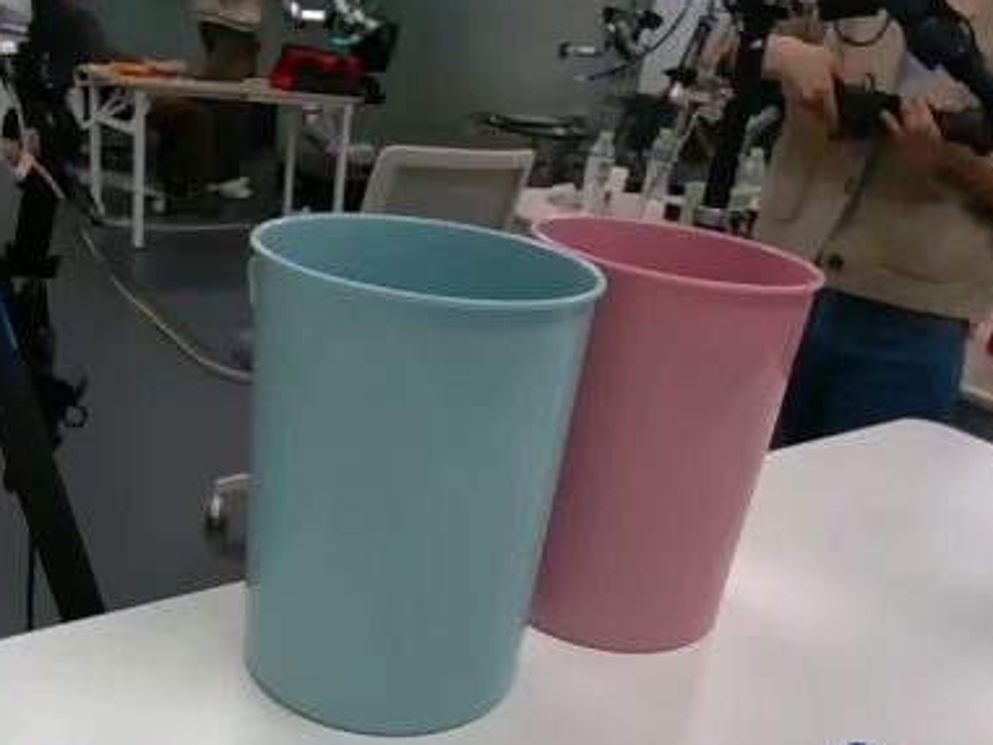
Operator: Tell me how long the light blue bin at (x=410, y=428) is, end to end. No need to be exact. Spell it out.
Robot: Two hundred forty-three millimetres.
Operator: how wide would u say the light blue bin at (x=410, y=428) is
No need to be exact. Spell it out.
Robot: One hundred twenty-nine millimetres.
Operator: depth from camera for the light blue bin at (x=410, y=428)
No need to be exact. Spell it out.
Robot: Three hundred eighty-three millimetres.
